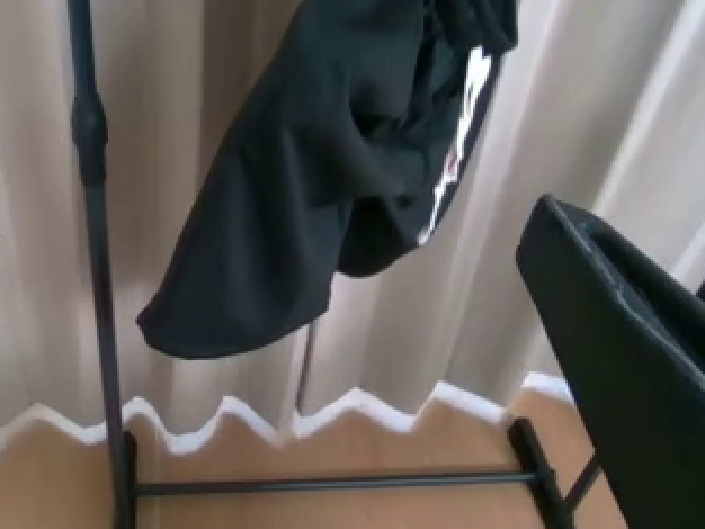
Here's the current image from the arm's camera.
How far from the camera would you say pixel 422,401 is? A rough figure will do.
Approximately 153 centimeters.
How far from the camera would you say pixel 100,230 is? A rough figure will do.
Approximately 78 centimeters.
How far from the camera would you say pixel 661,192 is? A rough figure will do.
Approximately 132 centimeters.
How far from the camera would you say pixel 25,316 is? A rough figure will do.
Approximately 117 centimeters.
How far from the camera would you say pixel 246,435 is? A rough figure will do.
Approximately 144 centimeters.
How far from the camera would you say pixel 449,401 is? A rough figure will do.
Approximately 160 centimeters.
